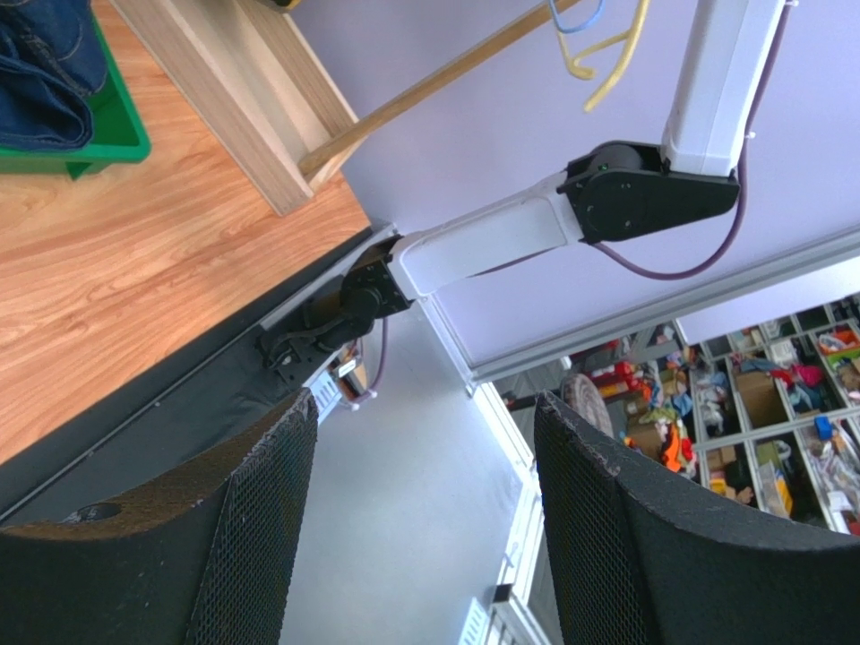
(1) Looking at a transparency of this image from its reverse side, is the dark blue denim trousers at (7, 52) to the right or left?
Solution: right
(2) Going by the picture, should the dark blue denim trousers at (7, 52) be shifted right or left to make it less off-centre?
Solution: right
